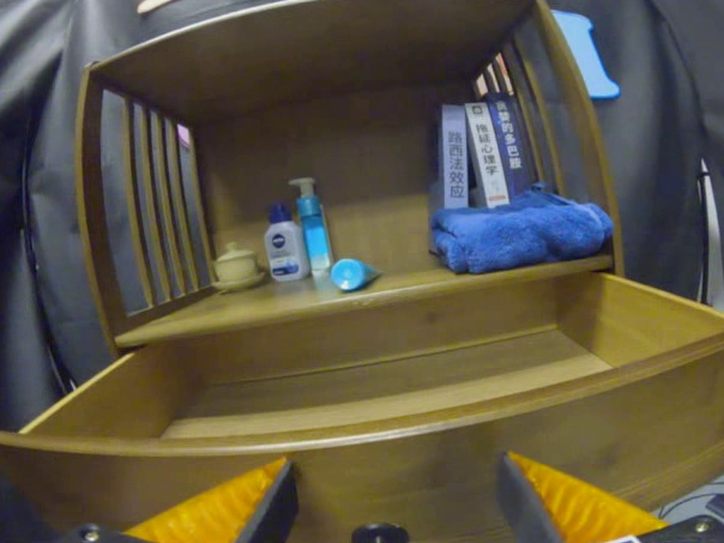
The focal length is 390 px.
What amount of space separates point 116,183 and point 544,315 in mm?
814

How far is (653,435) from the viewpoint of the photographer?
0.134 m

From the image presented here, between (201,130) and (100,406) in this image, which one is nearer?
(100,406)

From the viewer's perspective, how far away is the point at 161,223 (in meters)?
0.519

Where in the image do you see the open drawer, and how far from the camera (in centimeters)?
(388, 397), 38.0 centimeters

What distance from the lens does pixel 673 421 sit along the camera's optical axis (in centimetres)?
13.4

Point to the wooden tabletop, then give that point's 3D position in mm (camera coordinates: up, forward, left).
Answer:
(293, 303), at (-36, 387, 69)

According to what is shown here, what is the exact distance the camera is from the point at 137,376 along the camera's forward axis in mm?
351

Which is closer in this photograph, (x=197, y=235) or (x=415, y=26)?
(x=415, y=26)

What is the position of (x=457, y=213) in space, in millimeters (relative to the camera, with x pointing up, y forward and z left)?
(76, 430, -106)

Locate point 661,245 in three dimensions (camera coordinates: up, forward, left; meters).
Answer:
(0.099, 0.740, -0.706)

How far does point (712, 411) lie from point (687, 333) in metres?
0.104

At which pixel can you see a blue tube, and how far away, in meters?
[351, 273], 0.379 meters

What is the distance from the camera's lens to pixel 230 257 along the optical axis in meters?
0.612

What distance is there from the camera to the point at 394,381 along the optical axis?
1.367 feet

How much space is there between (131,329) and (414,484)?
386 millimetres

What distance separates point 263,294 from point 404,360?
0.690ft

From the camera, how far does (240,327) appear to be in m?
0.354

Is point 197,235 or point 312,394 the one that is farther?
point 197,235

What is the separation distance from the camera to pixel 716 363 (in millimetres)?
132
